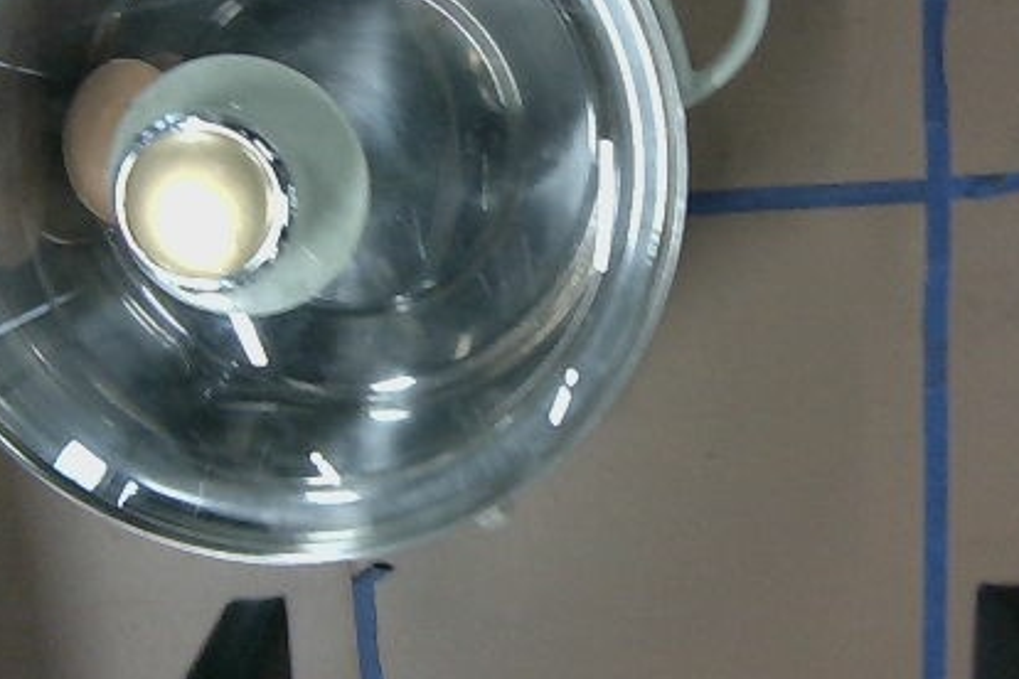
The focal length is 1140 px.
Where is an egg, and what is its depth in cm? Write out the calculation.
Position in the image: (92, 124)
Endpoints: (77, 194), (125, 60)
Span in the image = sqrt((125 - 77)**2 + (194 - 60)**2) = 142 px
True span ~ 4.9 cm
Depth = focal length * true span / span in the image = 1140 * 4.9 / 142 = 39.3 cm
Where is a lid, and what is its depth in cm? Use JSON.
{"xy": [486, 57], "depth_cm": 39.1}
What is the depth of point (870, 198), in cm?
45.7
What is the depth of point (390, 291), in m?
0.426
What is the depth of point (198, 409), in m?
0.386
